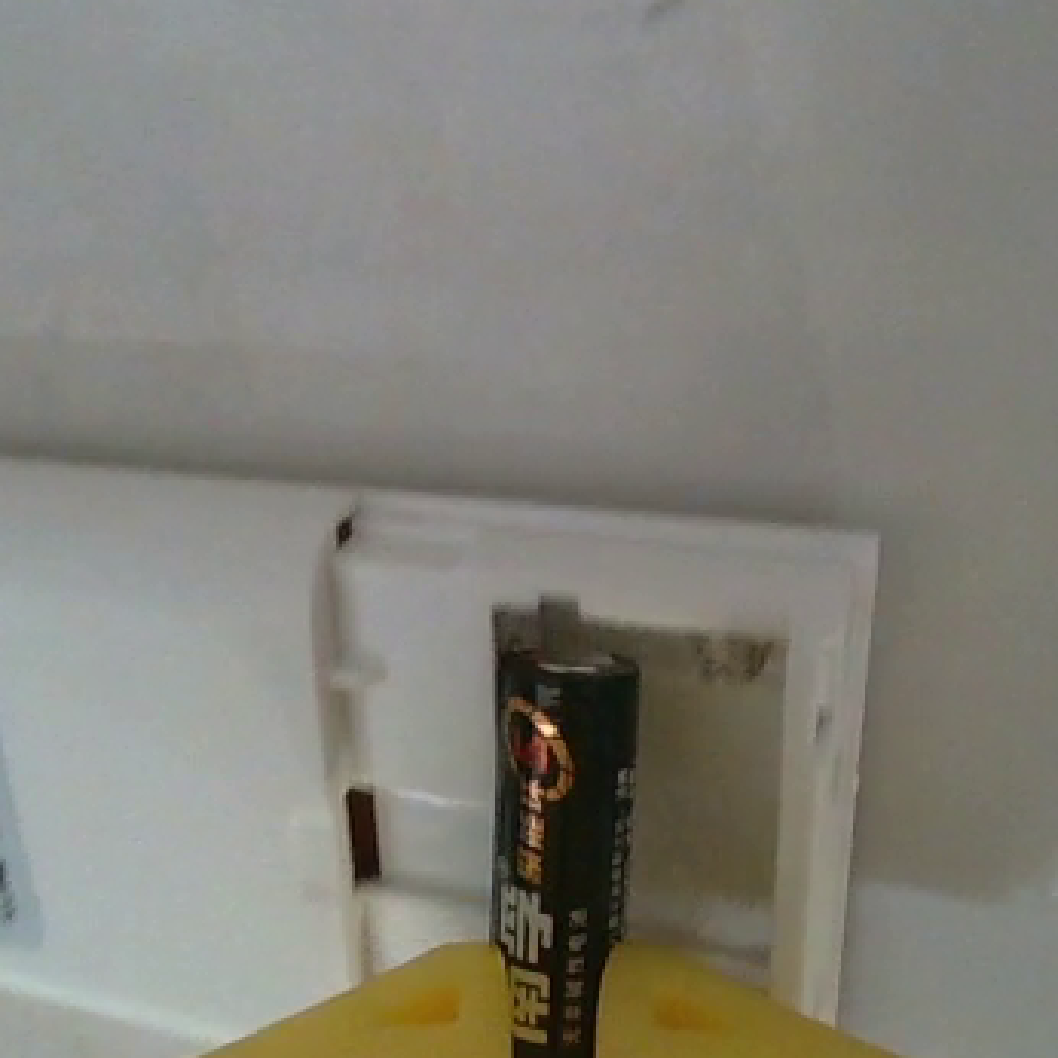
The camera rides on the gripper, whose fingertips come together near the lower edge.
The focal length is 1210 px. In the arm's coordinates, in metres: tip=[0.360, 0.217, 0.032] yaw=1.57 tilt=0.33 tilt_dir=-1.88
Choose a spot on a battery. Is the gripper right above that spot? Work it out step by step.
Battery: at (567, 713)
Where the gripper would land: (616, 890)
Error right in the picture: about 0.001 m
Error up in the picture: about 0.027 m
Picture right, in the arm's axes = (cos(yaw), sin(yaw)) = (cos(1.57), sin(1.57)) = (0.001, 1.000)
Picture up, in the arm's axes = (-sin(yaw), cos(yaw)) = (-1.000, 0.001)
Move = error right * picture right + error up * picture up = 0.001 * (0.001, 1.000) + 0.027 * (-1.000, 0.001) = (-0.027, 0.001) m
New position = tip + move = (0.360, 0.217) + (-0.027, 0.001) = (0.333, 0.218) m
Length of the move = sqrt((-0.027)^2 + 0.001^2) = 0.027 m
Lined up (within 0.02 m)? 0.027 >= 0.02, so no
